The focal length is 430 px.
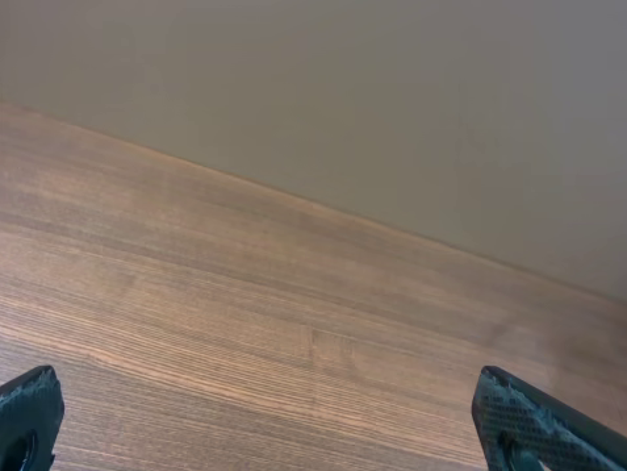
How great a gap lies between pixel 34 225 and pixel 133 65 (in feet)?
0.83

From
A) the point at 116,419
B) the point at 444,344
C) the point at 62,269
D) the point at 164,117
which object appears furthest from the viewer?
the point at 164,117

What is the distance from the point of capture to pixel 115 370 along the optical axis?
272 mm

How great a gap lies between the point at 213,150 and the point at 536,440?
55.2cm

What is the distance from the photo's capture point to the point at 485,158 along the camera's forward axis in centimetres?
59.4

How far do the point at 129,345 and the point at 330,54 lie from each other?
0.40 m

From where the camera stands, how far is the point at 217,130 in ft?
1.84

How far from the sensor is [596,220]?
655 millimetres

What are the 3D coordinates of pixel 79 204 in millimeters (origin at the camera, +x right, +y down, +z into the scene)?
(-236, -31, 409)

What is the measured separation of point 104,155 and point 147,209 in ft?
0.41

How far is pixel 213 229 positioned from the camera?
1.525ft

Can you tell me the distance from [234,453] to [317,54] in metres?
0.43

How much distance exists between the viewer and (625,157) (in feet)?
1.96

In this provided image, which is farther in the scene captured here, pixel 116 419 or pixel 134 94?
pixel 134 94

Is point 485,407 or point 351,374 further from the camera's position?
point 351,374

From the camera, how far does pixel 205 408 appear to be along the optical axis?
0.28m

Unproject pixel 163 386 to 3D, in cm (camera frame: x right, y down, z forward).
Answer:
(-10.1, 10.1, 27.7)

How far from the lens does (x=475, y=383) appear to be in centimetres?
41.5

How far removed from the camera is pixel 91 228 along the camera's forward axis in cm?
38.5

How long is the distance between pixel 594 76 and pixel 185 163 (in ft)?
1.70

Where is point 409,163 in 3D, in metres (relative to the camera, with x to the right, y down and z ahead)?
(0.129, -0.098, 0.597)

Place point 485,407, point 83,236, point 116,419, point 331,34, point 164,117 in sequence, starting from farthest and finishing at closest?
point 164,117 > point 331,34 > point 83,236 > point 116,419 > point 485,407
